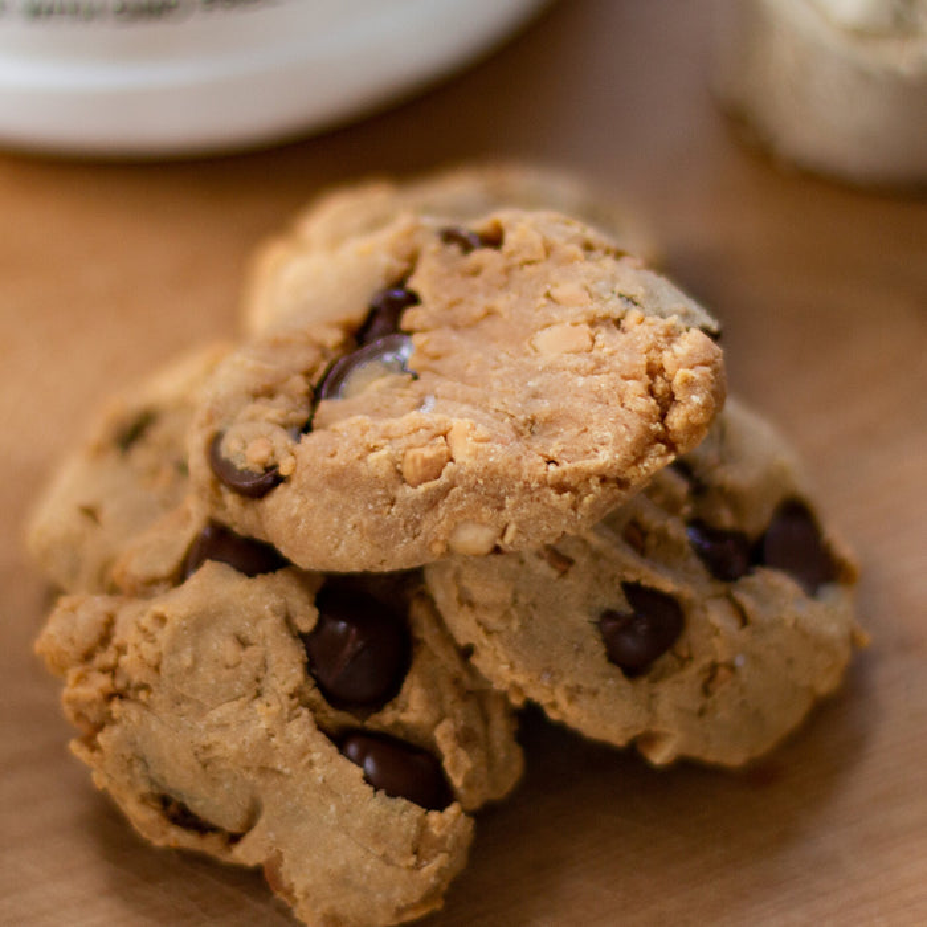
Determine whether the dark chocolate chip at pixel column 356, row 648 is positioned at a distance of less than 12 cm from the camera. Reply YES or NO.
NO
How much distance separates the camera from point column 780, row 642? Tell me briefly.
Roughly 19.8 cm from the viewpoint.
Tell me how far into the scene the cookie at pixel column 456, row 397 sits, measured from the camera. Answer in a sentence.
The camera is 18.2 cm from the cookie at pixel column 456, row 397.
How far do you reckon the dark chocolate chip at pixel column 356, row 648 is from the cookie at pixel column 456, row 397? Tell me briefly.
2.8 cm
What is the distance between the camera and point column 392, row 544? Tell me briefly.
About 17.7 cm.
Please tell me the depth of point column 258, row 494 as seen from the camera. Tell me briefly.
18.4 cm from the camera.
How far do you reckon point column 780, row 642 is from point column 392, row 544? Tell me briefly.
Approximately 4.8 cm.
